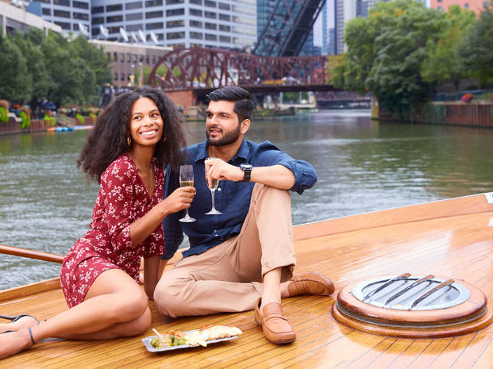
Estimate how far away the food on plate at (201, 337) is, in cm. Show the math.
Opposite edges: (150, 339), (241, 334)
Actual span ≈ 36.8 cm
Apparent span = √((241 − 150)² + (339 − 334)²) = 91 px
Focal length ≈ 620 px
Distance = focal length × actual span ÷ apparent span = 620 × 36.8 ÷ 91 = 250.7 cm
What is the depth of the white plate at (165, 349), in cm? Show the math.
Opposite edges: (141, 339), (235, 339)
Actual span ≈ 37.6 cm
Apparent span = 235 − 141 = 94 px
Distance = focal length × actual span ÷ apparent span = 620 × 37.6 ÷ 94 = 248.0 cm
